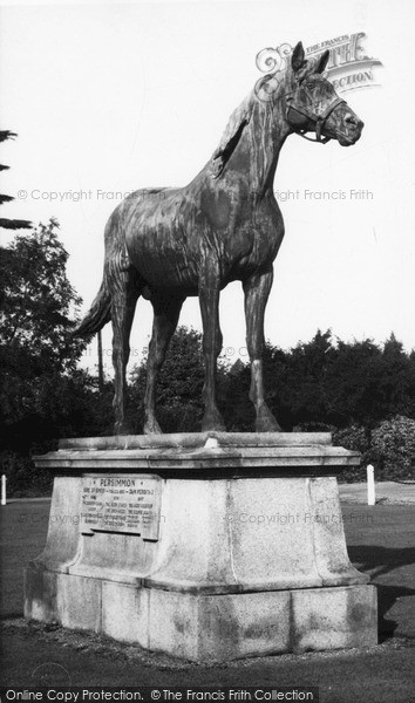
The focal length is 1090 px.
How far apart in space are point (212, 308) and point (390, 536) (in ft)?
35.8

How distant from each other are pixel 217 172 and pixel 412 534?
11456 millimetres

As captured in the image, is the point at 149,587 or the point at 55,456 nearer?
the point at 149,587

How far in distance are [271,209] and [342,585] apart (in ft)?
10.3

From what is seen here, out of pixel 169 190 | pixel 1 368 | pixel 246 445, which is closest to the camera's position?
pixel 246 445

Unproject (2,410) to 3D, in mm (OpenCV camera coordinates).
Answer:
(-7701, 2229, 41219)

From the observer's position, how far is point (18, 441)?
139ft

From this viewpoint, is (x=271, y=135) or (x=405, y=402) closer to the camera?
(x=271, y=135)

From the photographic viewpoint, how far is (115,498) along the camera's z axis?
9.36 meters

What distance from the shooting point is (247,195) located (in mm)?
9023

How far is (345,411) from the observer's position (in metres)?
49.4

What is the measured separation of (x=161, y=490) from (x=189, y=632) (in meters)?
1.25

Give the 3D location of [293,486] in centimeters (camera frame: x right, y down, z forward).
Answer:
(68, 106, 859)

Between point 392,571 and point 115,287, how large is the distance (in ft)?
19.1

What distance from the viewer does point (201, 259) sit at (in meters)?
9.01

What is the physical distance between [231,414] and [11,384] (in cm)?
838

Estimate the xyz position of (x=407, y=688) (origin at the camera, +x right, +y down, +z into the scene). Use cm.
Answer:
(131, 221, 719)

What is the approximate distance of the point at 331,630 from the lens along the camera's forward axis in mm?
8438

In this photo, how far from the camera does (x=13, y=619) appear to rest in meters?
10.5

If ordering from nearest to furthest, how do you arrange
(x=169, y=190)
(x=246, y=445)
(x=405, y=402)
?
(x=246, y=445)
(x=169, y=190)
(x=405, y=402)

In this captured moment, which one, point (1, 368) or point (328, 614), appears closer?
point (328, 614)

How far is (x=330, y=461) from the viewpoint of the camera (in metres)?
8.60

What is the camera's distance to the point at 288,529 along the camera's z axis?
335 inches
